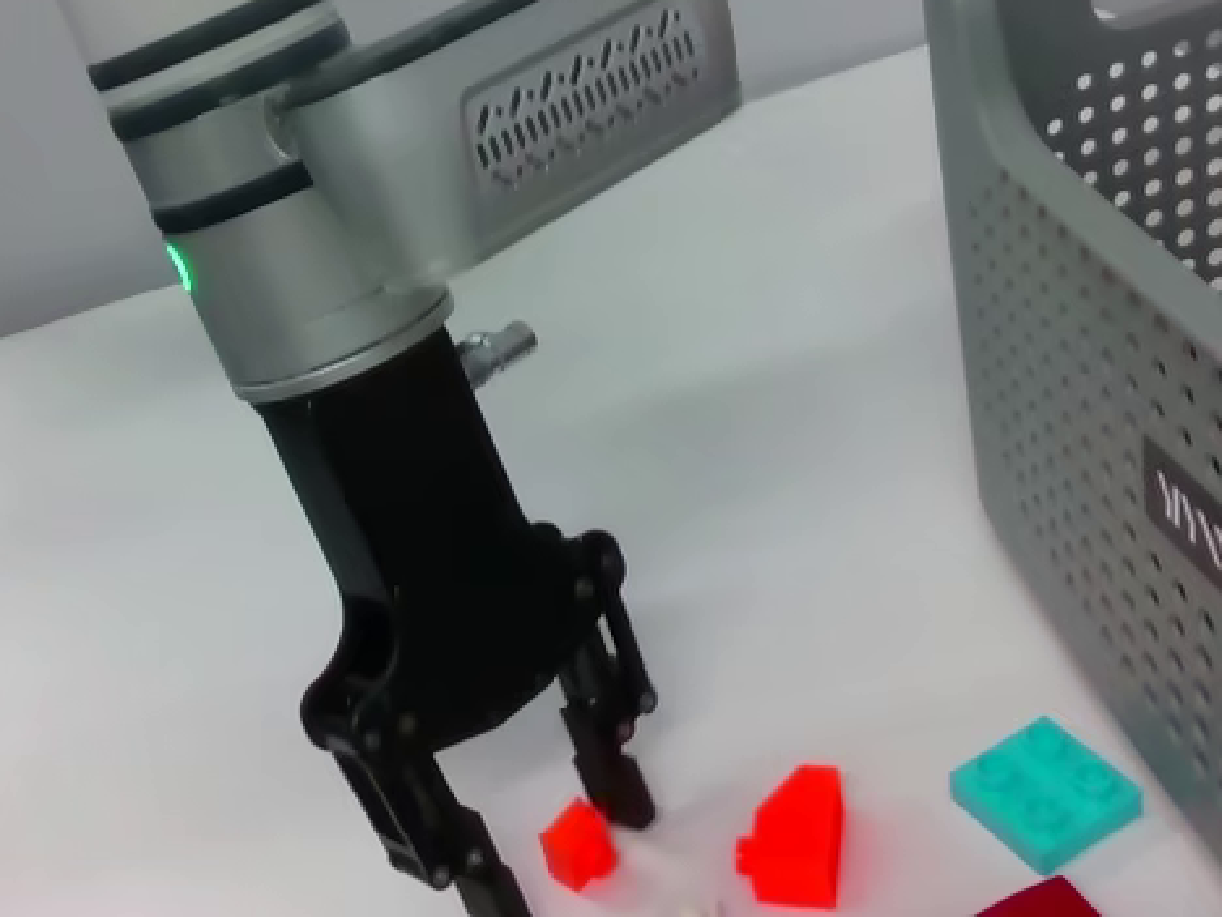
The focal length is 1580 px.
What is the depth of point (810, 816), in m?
0.382
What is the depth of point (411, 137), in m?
0.310
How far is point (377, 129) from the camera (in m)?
0.310
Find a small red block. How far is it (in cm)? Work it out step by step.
Location: (789, 852)
Edge pixels: (752, 830), (843, 839)
Apparent size = √((843 - 752)² + (839 - 830)²) = 91 px
Physical size ≈ 2.1 cm
Distance from the camera = focal length · physical size / apparent size = 1580 · 2.1 / 91 = 36.5 cm
